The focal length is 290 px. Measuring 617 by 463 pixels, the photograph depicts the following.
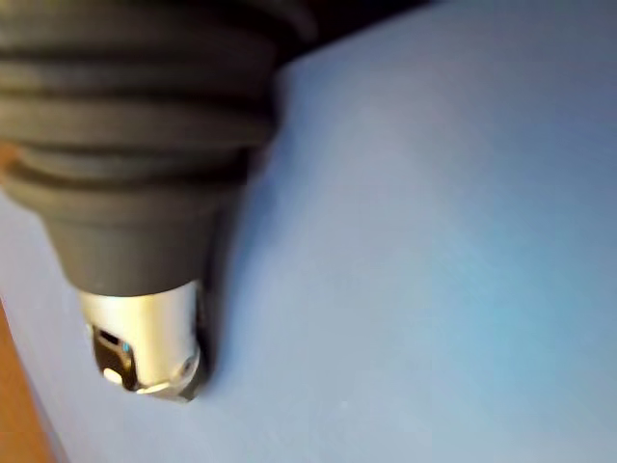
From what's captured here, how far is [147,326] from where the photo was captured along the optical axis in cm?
12.8

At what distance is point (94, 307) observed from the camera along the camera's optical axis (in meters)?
0.114

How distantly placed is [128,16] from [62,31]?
12 mm

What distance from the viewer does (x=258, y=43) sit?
0.224 ft

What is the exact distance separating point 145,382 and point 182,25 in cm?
15.2

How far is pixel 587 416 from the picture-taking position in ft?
0.385

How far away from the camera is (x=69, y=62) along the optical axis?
89 mm

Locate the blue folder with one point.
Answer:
(434, 241)

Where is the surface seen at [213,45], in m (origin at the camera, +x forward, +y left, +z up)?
(0.065, 0.019, 0.044)

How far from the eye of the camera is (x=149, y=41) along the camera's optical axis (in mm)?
83

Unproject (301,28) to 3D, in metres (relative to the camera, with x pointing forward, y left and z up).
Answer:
(0.067, 0.000, 0.050)

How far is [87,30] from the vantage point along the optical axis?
0.054 m

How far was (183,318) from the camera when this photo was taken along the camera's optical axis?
153mm

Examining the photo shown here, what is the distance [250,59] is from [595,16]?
0.123 m
